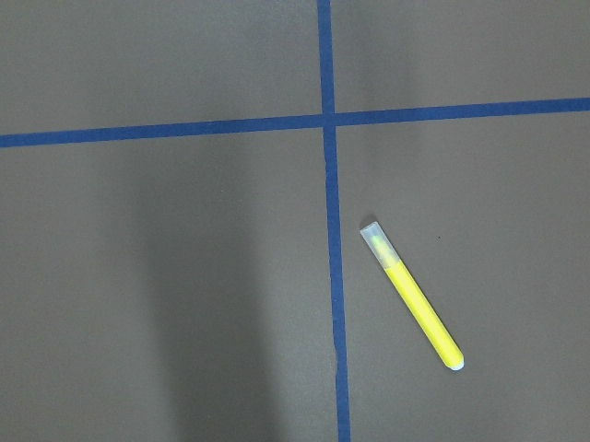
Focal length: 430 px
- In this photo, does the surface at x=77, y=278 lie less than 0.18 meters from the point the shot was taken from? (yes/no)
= No
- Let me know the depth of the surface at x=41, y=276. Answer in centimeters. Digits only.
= 35.2
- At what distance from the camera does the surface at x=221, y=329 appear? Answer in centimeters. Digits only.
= 35.0
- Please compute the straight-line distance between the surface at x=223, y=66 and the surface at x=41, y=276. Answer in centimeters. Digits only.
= 22.9
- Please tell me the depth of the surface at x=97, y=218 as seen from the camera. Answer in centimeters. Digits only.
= 34.7
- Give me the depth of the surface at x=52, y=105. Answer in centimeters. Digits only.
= 34.1
